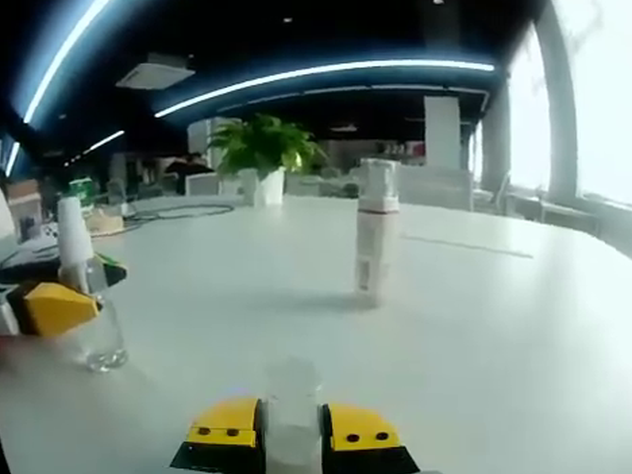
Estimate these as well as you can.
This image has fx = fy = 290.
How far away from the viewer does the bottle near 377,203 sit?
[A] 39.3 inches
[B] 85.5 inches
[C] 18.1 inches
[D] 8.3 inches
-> [D]
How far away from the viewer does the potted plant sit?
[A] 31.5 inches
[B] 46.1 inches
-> [A]
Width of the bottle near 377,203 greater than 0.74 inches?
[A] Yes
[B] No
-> [A]
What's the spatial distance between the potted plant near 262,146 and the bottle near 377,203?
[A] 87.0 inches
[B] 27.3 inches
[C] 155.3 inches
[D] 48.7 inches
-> [B]
